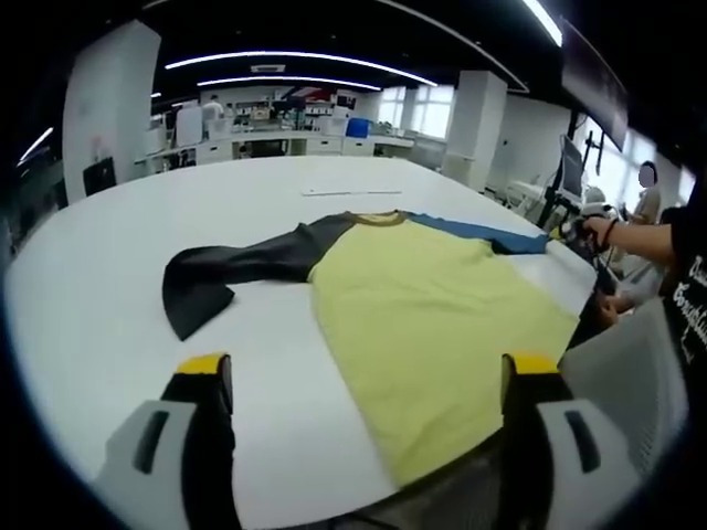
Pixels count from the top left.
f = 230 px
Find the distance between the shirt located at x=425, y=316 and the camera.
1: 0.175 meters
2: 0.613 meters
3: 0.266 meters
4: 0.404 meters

3

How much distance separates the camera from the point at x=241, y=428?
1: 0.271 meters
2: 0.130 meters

2

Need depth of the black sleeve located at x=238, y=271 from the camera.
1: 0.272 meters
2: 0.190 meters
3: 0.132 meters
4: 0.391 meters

1

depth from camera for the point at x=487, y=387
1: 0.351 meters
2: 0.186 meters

2

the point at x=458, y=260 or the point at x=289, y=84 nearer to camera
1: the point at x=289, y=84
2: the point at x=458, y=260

2

